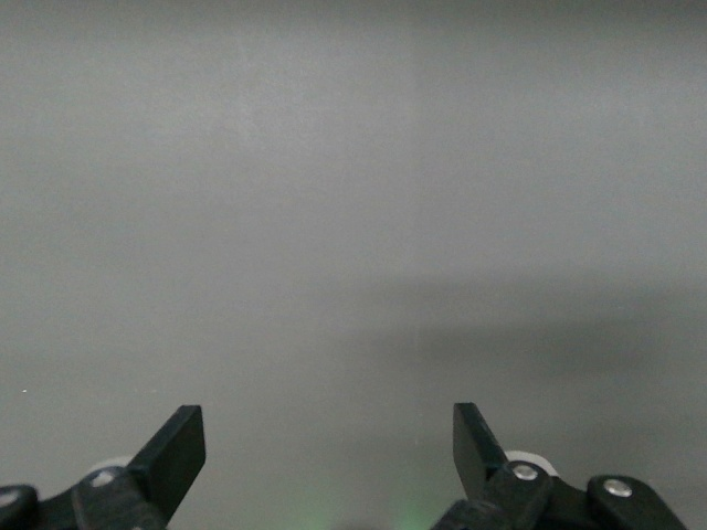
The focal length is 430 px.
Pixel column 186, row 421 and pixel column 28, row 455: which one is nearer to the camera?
Pixel column 186, row 421 is nearer.
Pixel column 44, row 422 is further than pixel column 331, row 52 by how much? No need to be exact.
Depth difference is 10 centimetres.
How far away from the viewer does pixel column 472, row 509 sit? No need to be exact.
The depth is 9 centimetres.
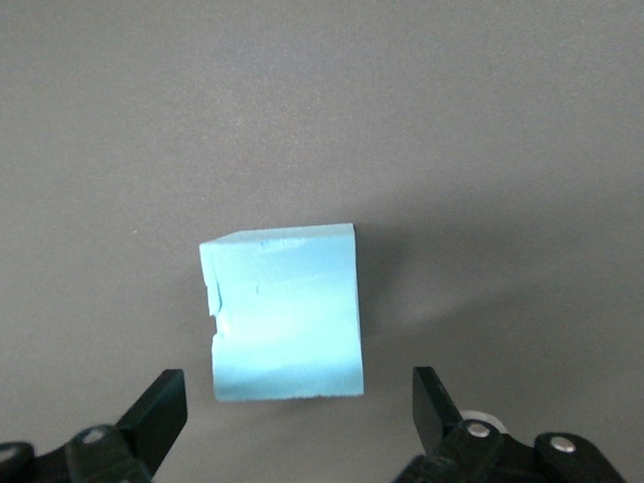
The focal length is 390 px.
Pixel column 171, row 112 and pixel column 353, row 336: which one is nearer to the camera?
Pixel column 353, row 336 is nearer.
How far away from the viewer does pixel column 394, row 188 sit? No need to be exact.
The depth is 19 centimetres.
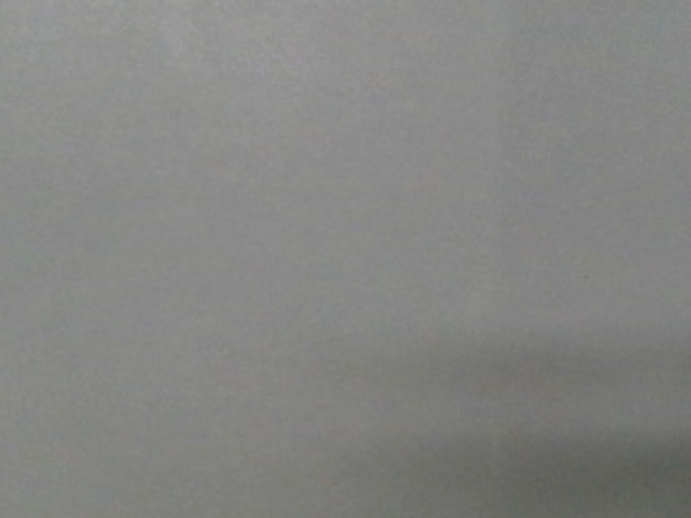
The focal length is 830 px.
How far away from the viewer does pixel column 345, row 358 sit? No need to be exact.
The depth is 58 centimetres.
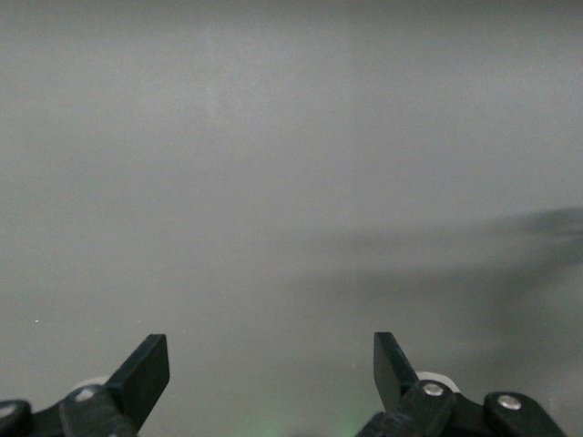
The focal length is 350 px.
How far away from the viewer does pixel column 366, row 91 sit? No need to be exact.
The depth is 53 centimetres.
